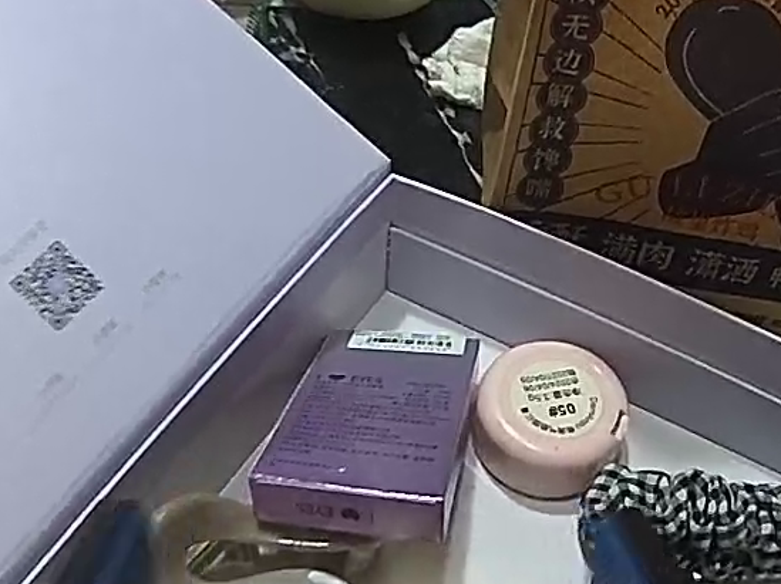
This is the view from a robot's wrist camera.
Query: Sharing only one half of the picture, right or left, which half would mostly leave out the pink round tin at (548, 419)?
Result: Left.
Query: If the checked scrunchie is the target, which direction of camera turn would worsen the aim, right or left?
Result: Left.
